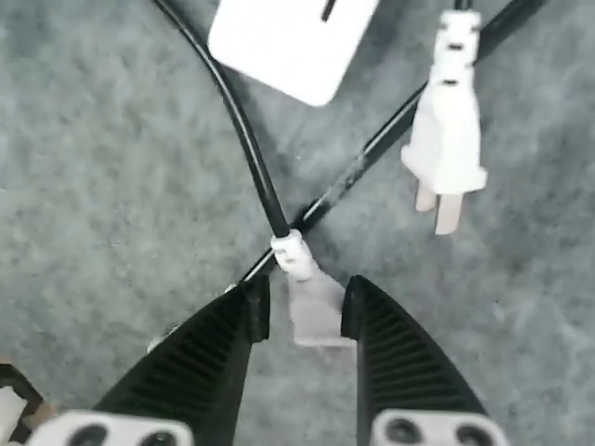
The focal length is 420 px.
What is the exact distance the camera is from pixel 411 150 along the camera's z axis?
117mm

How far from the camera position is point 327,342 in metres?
0.14

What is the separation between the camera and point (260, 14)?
0.09 meters

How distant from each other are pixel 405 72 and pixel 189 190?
72 mm

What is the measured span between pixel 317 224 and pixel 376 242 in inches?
0.79

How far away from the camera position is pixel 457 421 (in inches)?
2.89

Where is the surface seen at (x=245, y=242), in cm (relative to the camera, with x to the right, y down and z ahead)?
(-2.0, 0.6, 13.5)

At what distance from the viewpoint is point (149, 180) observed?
0.13 m

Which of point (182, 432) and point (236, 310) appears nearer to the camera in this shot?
point (182, 432)

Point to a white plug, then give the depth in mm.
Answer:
(316, 317), 138 mm

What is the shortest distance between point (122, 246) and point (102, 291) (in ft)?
0.06

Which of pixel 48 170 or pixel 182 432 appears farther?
pixel 48 170

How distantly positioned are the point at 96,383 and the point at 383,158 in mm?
131

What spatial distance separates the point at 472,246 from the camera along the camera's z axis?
13.8cm

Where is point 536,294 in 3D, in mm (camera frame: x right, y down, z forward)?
(80, 24, 146)

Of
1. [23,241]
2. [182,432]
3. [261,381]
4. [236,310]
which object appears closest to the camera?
[182,432]

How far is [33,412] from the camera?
0.16 meters

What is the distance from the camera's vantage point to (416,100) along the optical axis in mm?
120
